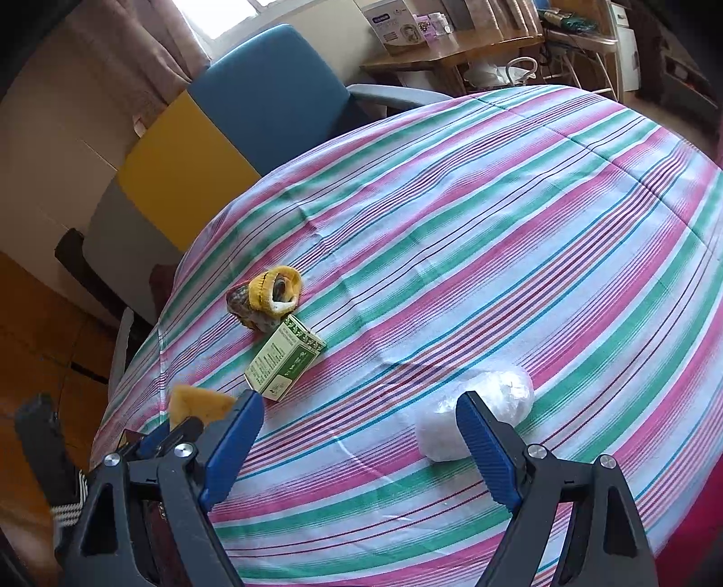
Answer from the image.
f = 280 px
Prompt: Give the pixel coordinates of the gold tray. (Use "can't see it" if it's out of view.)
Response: can't see it

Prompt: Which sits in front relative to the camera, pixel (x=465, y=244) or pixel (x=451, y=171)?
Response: Depth-wise, of pixel (x=465, y=244) and pixel (x=451, y=171), the nearer is pixel (x=465, y=244).

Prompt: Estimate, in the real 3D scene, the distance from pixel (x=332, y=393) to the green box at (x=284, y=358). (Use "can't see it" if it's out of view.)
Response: In the real scene, pixel (x=332, y=393) and the green box at (x=284, y=358) are separated by 4.8 cm, point to point.

